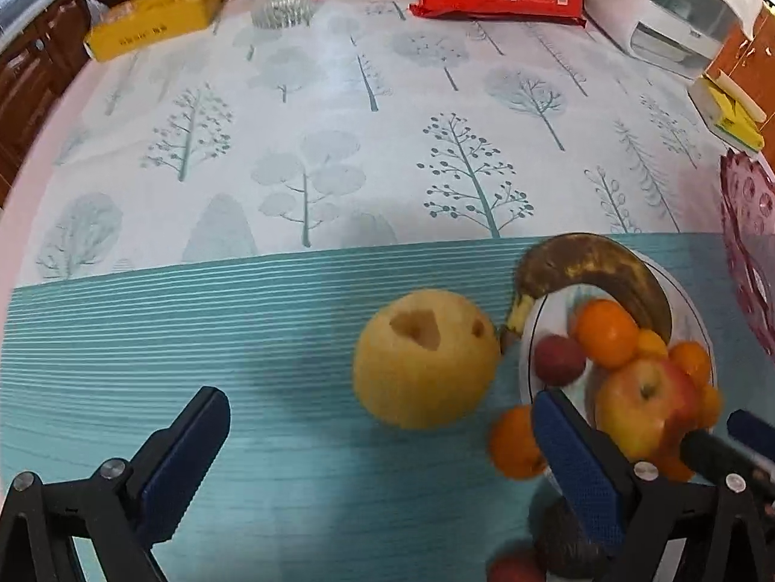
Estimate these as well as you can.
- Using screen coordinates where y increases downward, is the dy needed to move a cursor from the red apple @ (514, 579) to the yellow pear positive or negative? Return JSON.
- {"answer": "negative"}
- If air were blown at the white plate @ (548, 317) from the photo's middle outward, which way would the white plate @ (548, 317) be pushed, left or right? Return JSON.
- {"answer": "right"}
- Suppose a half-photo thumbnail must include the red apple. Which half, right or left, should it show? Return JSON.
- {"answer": "right"}
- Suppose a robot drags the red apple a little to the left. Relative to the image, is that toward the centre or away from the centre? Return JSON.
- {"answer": "toward the centre"}
